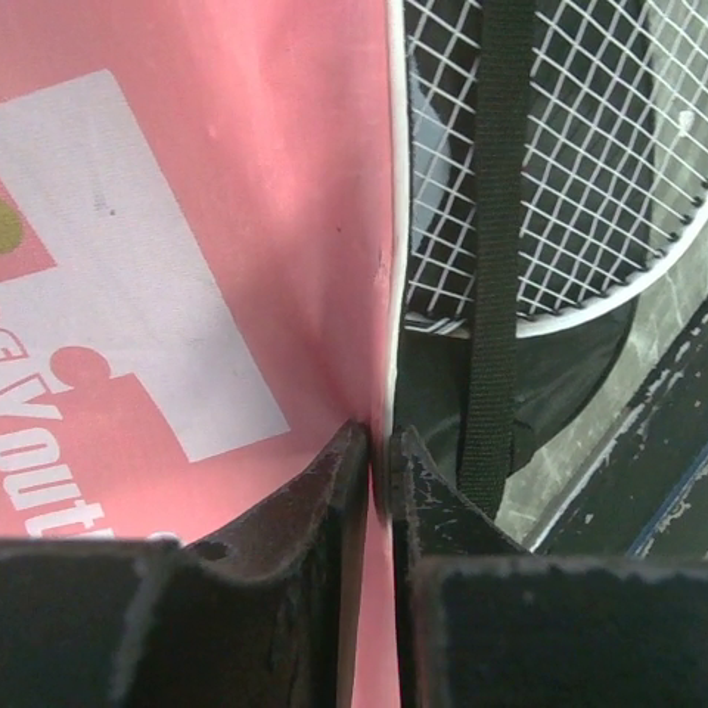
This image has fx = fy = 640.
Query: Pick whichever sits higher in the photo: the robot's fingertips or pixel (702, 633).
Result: The robot's fingertips are higher in the photo.
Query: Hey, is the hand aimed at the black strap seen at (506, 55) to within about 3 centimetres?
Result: nope
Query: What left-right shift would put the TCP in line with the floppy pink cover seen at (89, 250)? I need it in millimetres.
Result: Should be 73 millimetres left.
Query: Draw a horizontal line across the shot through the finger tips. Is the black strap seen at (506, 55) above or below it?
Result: The black strap seen at (506, 55) appears above the finger tips in the shot.
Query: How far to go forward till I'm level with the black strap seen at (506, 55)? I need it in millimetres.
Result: About 109 millimetres along the axis.
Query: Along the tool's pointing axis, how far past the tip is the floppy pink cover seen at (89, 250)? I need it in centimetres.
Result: 3.9 centimetres or so.
